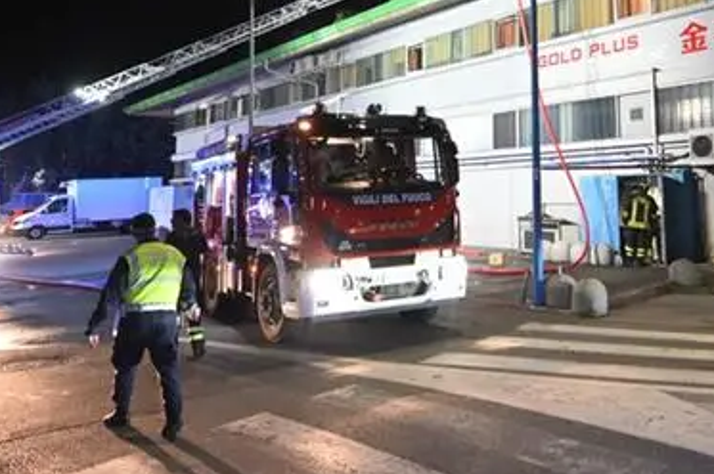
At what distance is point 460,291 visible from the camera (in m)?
10.6

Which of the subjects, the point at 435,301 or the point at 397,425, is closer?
the point at 397,425

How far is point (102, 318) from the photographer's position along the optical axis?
23.9 feet

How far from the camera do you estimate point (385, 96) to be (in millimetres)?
26945

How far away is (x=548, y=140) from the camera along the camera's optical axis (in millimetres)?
19771

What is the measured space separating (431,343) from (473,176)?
13316 mm

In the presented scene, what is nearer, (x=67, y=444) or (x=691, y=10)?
(x=67, y=444)

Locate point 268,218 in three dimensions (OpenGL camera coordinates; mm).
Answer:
(-1121, 314, -10780)

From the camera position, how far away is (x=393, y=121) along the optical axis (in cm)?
1044

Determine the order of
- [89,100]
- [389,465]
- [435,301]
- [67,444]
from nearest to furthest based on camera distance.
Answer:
[389,465]
[67,444]
[435,301]
[89,100]

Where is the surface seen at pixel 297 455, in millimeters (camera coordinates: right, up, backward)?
(-365, -1547, -6020)

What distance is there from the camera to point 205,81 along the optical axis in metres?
40.3

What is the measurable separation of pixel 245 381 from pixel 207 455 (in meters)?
2.38

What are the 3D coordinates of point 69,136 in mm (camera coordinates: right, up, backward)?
(-22472, 8662, -65550)

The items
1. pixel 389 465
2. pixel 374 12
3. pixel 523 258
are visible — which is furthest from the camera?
pixel 374 12

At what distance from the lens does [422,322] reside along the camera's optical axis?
11.4 m

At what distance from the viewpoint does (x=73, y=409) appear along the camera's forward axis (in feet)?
25.8

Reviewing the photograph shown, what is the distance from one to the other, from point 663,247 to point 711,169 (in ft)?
6.73

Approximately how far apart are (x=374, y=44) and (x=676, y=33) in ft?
45.0

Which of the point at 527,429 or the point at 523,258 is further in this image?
the point at 523,258

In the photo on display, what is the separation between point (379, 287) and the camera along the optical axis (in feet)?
32.8

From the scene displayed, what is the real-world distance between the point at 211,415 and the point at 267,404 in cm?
50

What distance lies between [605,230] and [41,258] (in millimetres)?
19401
